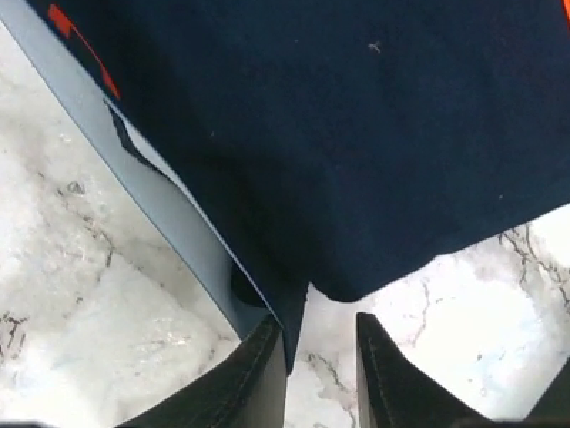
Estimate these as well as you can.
Input: Between the spot at (136,343) and the spot at (137,94), which is at greater depth?
Output: The spot at (136,343) is further.
Input: Between the spot at (395,381) and the spot at (278,238), which is at greater depth?
Output: The spot at (278,238) is further.
Input: Between the spot at (93,14) and the spot at (520,186), which is at greater depth?
Output: The spot at (520,186) is further.
Input: Please give distance of the spot at (395,381) from the spot at (315,363).
Output: They're about 9.0 cm apart.
Input: Give an estimate of the distance between the spot at (136,343) and the spot at (278,238).
Output: About 5.3 cm.
Input: What depth does the camera see the spot at (315,363) at?
Output: About 17.9 cm from the camera.
Input: How far is the spot at (137,94) located from the spot at (93,14)?
Output: Looks like 2.0 cm.
